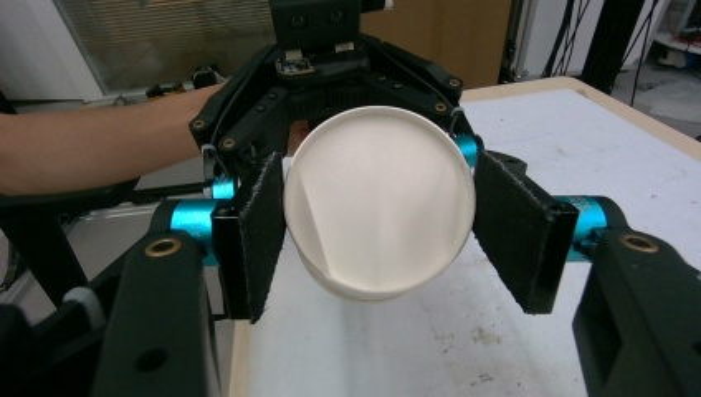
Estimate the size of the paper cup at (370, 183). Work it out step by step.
True span ≈ 5.3 cm
Endpoints: (336, 115), (420, 284)
Apparent span = √((420 − 336)² + (284 − 115)²) = 189 px
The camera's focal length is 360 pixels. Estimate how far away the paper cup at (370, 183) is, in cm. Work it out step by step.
Distance from the camera = focal length × true span ÷ apparent span = 360 × 5.3 ÷ 189 = 10.1 cm
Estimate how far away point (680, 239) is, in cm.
32.0
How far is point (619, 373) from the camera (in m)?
0.058
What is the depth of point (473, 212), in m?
0.100
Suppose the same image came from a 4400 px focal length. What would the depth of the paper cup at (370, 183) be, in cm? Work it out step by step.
Distance from the camera = focal length × true span ÷ apparent span = 4400 × 5.3 ÷ 189 = 123.4 cm
